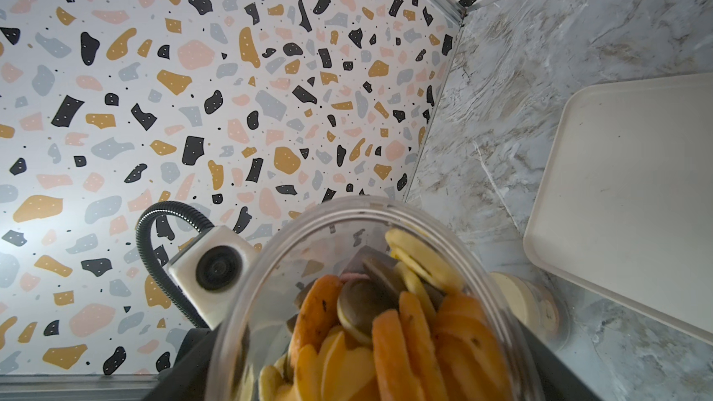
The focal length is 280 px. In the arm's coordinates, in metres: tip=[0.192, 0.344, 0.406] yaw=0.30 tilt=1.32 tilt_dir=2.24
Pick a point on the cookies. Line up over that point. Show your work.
Cookies: pixel (365, 307)
Going straight down, the gripper lands at: (700, 380)
Error right in the image ≈ 0.020 m (as if seen from straight overhead; perspective puts the point's pixel left of the landing spot)
Error up in the image ≈ -0.001 m
Image right, in the arm's axes = (cos(yaw), sin(yaw)) = (cos(0.30), sin(0.30)) = (0.955, 0.296)
Image up, in the arm's axes = (-sin(yaw), cos(yaw)) = (-0.296, 0.955)
Move = error right * image right + error up * image up = 0.020 * (0.955, 0.296) + (-0.001) * (-0.296, 0.955) = (0.019, 0.005) m
Goal = tip + move = (0.192, 0.344) + (0.019, 0.005) = (0.211, 0.349) m
Distance to move = sqrt(0.019^2 + 0.005^2) = 0.01965 m
Lined up before the move (within 0.02 m)? 0.01965 < 0.02, so yes
